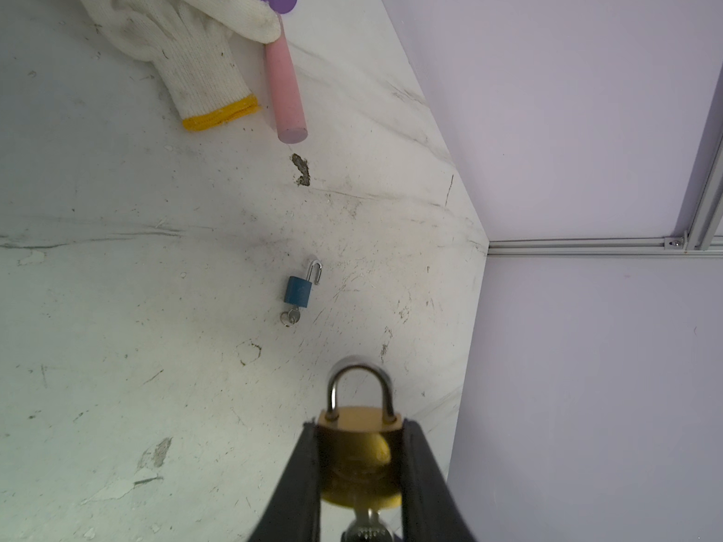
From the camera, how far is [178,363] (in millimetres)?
228

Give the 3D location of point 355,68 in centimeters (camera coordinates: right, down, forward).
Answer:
(-0.8, -22.9, 37.3)

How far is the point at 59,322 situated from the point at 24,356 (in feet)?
0.067

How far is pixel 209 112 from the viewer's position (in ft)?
0.755

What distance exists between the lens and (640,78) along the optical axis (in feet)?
1.353

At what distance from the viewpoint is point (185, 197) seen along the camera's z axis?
228 millimetres

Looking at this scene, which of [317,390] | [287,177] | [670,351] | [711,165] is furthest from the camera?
[670,351]

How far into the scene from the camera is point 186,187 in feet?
0.750

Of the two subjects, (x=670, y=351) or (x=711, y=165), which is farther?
(x=670, y=351)

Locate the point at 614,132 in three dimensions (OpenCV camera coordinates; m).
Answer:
(0.398, -0.205, 0.486)

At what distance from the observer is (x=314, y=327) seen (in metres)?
0.334

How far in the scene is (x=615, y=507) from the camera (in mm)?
545

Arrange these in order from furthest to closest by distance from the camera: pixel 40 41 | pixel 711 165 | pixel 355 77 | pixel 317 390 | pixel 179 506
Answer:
pixel 711 165 > pixel 355 77 > pixel 317 390 > pixel 179 506 > pixel 40 41

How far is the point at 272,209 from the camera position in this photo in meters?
0.287

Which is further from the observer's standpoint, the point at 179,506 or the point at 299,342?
the point at 299,342

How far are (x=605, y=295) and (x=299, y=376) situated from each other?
2.281 feet

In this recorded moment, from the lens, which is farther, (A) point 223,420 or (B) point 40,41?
(A) point 223,420

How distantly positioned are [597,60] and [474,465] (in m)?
0.716

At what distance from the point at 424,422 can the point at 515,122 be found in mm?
507

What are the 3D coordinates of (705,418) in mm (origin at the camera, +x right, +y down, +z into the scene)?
(580, 233, 529)

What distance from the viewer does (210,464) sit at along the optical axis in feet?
0.819

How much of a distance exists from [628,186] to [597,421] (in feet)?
1.371

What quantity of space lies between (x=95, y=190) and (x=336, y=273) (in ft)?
0.723
